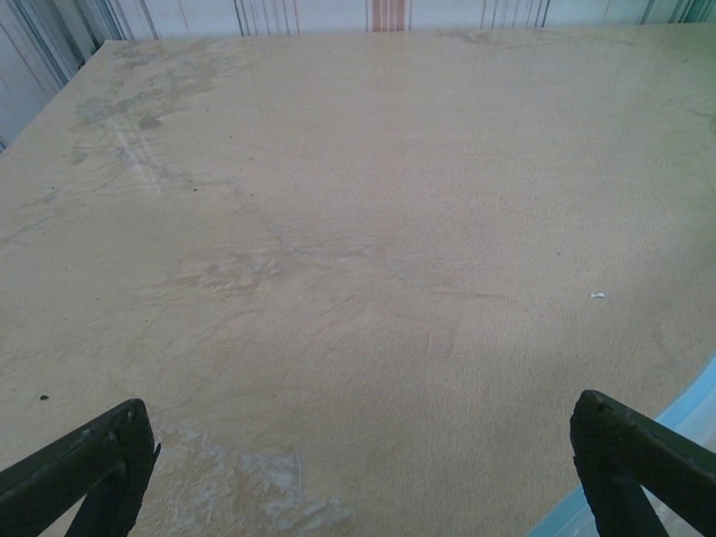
* **point (224,472) camera distance:** 151 mm
* **extra camera distance point (182,33) compared to point (18,487):** 358 mm
* **point (264,313) z-depth:** 192 mm
* **camera depth of point (611,482):** 80 mm
